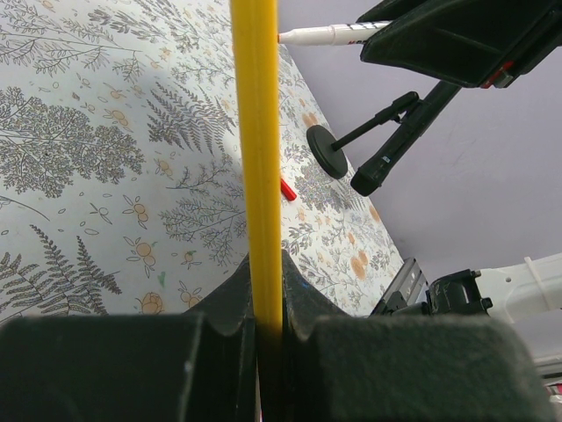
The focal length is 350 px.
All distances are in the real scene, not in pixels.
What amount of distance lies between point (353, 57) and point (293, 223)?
0.505 metres

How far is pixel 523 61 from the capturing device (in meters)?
0.198

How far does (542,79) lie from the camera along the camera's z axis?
61.3cm

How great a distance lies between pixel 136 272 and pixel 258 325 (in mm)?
205

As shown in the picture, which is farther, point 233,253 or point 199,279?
point 233,253

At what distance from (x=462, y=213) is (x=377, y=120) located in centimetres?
29.2

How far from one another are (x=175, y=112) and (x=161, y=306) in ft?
0.710

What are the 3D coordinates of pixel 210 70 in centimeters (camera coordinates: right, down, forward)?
(-8.9, -20.0, 47.9)

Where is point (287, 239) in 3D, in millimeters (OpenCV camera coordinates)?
(17, 32, 434)

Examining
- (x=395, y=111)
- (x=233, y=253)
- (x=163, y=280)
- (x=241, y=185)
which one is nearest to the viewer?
(x=163, y=280)

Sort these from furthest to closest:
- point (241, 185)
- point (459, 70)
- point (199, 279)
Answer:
point (241, 185) → point (199, 279) → point (459, 70)

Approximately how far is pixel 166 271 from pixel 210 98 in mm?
259

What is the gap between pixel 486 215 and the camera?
27.43 inches

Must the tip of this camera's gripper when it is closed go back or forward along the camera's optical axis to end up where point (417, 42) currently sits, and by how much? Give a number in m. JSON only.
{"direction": "forward", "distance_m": 0.033}

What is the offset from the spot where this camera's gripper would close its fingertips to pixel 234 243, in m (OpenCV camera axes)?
(-0.039, 0.013, 0.206)

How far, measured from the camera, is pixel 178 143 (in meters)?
0.359

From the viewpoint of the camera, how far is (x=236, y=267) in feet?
1.120

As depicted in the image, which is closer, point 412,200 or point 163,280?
point 163,280

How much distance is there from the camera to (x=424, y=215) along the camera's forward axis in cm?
75.6

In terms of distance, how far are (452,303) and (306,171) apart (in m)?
0.288

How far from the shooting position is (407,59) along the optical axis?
189 mm

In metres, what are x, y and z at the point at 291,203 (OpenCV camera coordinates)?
(0.025, -0.015, 0.487)

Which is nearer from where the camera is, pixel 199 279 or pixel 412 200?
pixel 199 279

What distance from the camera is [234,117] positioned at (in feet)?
1.551

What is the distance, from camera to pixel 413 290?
27.31 inches

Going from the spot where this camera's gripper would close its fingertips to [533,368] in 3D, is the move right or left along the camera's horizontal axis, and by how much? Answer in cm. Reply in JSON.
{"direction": "right", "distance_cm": 2.6}

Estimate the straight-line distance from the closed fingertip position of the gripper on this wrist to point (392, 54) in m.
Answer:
0.128
